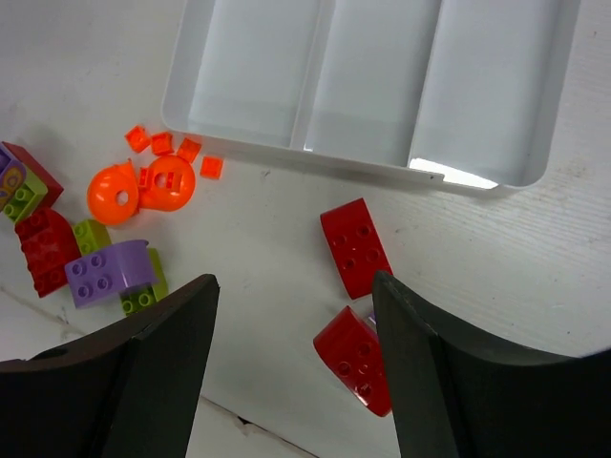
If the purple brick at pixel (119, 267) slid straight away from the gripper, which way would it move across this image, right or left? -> Left.
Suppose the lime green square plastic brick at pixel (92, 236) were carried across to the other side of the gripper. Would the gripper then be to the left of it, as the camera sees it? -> Yes.
